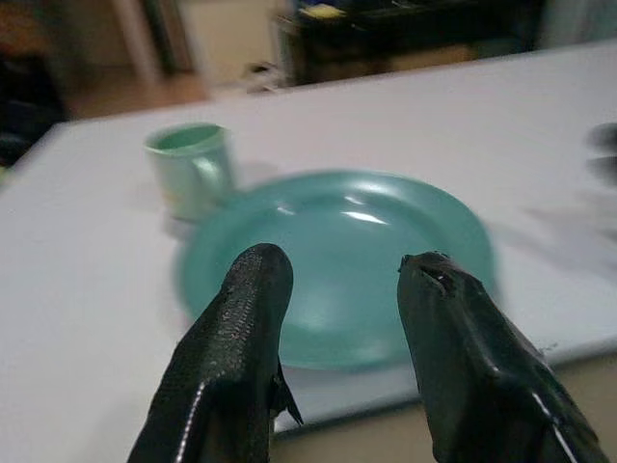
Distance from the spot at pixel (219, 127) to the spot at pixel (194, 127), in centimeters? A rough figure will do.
Approximately 3 cm.
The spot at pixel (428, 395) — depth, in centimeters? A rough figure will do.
Approximately 8 cm.
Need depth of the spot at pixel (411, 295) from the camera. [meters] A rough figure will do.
Approximately 0.09 m.
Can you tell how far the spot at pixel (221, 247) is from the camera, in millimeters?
Approximately 314 mm.
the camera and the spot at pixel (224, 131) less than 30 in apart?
Yes.
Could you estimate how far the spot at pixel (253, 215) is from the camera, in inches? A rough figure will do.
Approximately 14 in.
